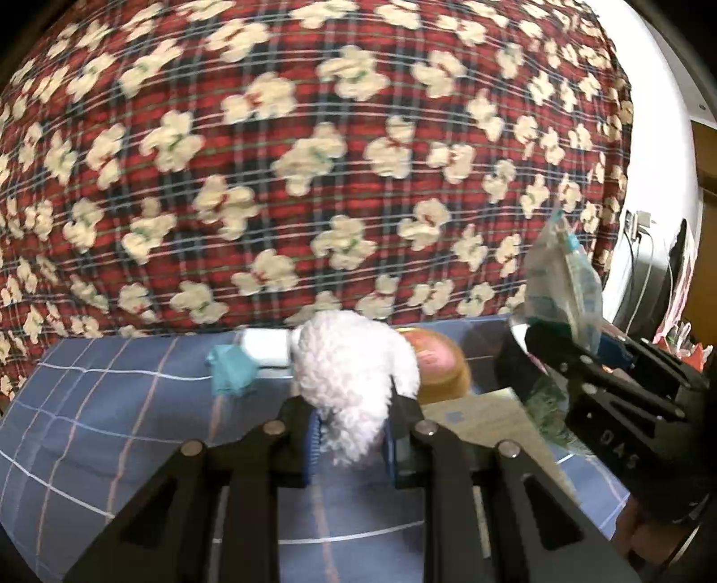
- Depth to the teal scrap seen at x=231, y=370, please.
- 263 millimeters
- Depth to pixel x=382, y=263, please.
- 359 millimeters
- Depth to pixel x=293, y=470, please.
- 64 millimeters
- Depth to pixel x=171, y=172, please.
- 223 millimeters
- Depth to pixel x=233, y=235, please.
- 286 millimeters
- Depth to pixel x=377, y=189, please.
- 303 millimeters
